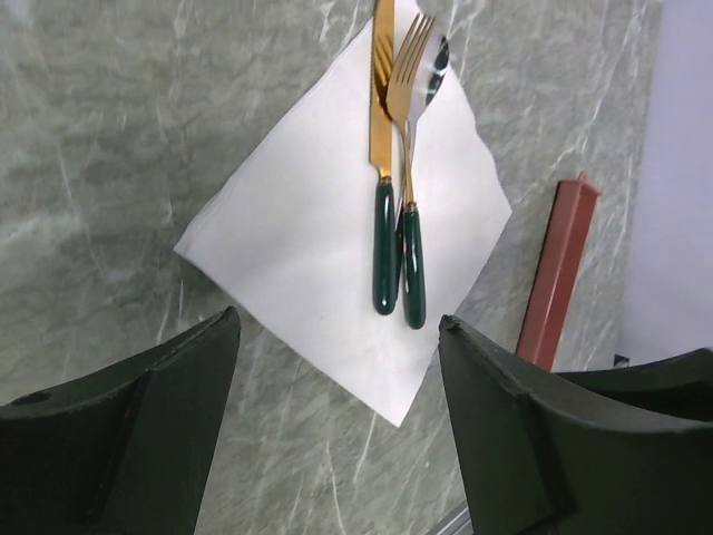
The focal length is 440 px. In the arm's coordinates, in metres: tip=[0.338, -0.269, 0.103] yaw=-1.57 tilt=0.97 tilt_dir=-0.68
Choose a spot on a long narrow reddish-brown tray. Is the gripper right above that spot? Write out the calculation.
Long narrow reddish-brown tray: at (575, 200)
Spot straight below the gripper: (222, 280)
Offset right in the image ≈ 0.333 m
Offset up in the image ≈ 0.039 m
Image right, in the arm's axes = (cos(yaw), sin(yaw)) = (cos(-1.57), sin(-1.57)) = (0.001, -1.000)
Image up, in the arm's axes = (-sin(yaw), cos(yaw)) = (1.000, 0.001)
Move = offset right × image right + offset up × image up = 0.333 × (0.001, -1.000) + 0.039 × (1.000, 0.001) = (0.039, -0.333) m
Goal = tip + move = (0.338, -0.269) + (0.039, -0.333) = (0.377, -0.602) m
Distance to move = √(0.039² + (-0.333)²) = 0.335 m
Lined up (within 0.02 m)? 0.335 ≥ 0.02, so no
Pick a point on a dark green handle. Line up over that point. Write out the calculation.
Dark green handle: at (384, 239)
Spot straight below the gripper: (222, 280)
Offset right in the image ≈ 0.101 m
Offset up in the image ≈ 0.015 m
Image right, in the arm's axes = (cos(yaw), sin(yaw)) = (cos(-1.57), sin(-1.57)) = (0.001, -1.000)
Image up, in the arm's axes = (-sin(yaw), cos(yaw)) = (1.000, 0.001)
Move = offset right × image right + offset up × image up = 0.101 × (0.001, -1.000) + 0.015 × (1.000, 0.001) = (0.015, -0.101) m
Goal = tip + move = (0.338, -0.269) + (0.015, -0.101) = (0.353, -0.370) m
Distance to move = √(0.015² + (-0.101)²) = 0.102 m
Lined up before moving (within 0.02 m)? 0.102 ≥ 0.02, so no
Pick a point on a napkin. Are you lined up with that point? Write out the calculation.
Napkin: at (283, 239)
Spot straight below the gripper: (222, 280)
Offset right in the image ≈ 0.034 m
Offset up in the image ≈ 0.019 m
Image right, in the arm's axes = (cos(yaw), sin(yaw)) = (cos(-1.57), sin(-1.57)) = (0.001, -1.000)
Image up, in the arm's axes = (-sin(yaw), cos(yaw)) = (1.000, 0.001)
Move = offset right × image right + offset up × image up = 0.034 × (0.001, -1.000) + 0.019 × (1.000, 0.001) = (0.019, -0.034) m
Goal = tip + move = (0.338, -0.269) + (0.019, -0.034) = (0.357, -0.303) m
Distance to move = √(0.019² + (-0.034)²) = 0.039 m
Lined up (within 0.02 m)? 0.039 ≥ 0.02, so no
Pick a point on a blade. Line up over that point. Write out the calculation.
Blade: at (380, 134)
Spot straight below the gripper: (222, 280)
Offset right in the image ≈ 0.097 m
Offset up in the image ≈ 0.077 m
Image right, in the arm's axes = (cos(yaw), sin(yaw)) = (cos(-1.57), sin(-1.57)) = (0.001, -1.000)
Image up, in the arm's axes = (-sin(yaw), cos(yaw)) = (1.000, 0.001)
Move = offset right × image right + offset up × image up = 0.097 × (0.001, -1.000) + 0.077 × (1.000, 0.001) = (0.077, -0.097) m
Goal = tip + move = (0.338, -0.269) + (0.077, -0.097) = (0.415, -0.366) m
Distance to move = √(0.077² + (-0.097)²) = 0.124 m
Lined up before moving (within 0.02 m)? 0.124 ≥ 0.02, so no
